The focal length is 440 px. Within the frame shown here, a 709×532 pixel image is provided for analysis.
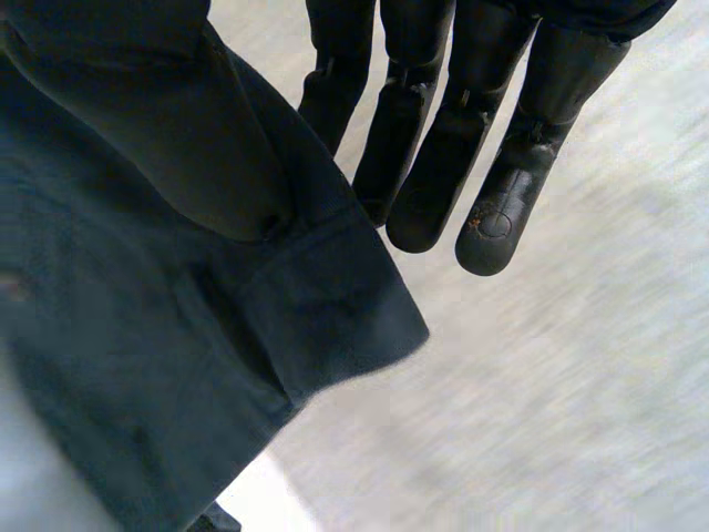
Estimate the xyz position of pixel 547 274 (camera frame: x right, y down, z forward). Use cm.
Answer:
(23.1, 1.4, 51.0)

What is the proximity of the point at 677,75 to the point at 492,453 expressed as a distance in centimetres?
48.8

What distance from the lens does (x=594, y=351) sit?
0.49 metres

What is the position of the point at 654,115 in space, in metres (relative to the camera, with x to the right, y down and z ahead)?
(0.353, -0.170, 0.502)

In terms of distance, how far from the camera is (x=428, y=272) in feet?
1.76

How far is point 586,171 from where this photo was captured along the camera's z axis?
51.2 cm

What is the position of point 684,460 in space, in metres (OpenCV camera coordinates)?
(0.358, 0.213, 0.464)

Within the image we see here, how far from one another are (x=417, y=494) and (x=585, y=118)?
0.49m

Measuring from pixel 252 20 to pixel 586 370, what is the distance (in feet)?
2.09

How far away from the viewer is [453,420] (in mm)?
515

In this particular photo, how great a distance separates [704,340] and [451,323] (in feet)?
0.88

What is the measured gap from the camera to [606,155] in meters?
0.51

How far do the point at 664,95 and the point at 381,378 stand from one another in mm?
470

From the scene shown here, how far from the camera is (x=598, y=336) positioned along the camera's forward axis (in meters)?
0.49

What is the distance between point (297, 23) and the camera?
23.90 inches

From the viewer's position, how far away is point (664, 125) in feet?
1.64

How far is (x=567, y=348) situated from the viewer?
0.50 metres

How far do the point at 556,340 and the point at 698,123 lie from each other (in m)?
0.29
